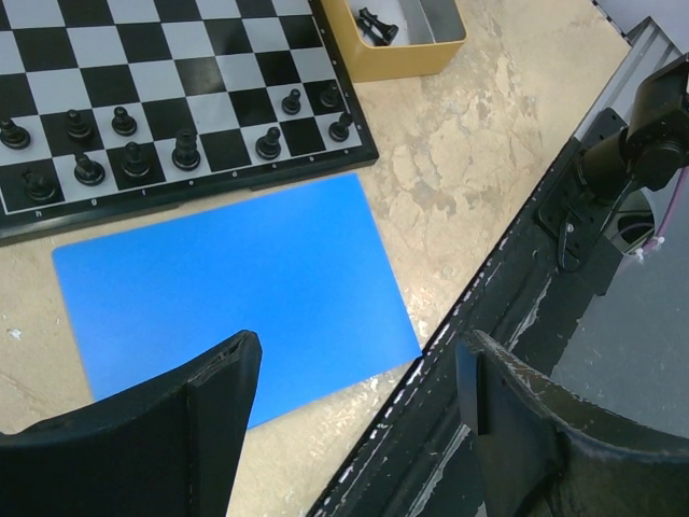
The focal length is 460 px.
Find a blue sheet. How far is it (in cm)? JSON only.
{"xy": [268, 266], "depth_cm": 35.1}
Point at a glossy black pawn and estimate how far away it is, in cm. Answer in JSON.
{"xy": [14, 135], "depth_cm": 29.2}
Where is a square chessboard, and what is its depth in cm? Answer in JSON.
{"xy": [201, 65], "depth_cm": 35.8}
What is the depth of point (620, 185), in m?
0.46
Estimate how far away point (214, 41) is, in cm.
36.6
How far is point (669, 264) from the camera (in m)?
0.53
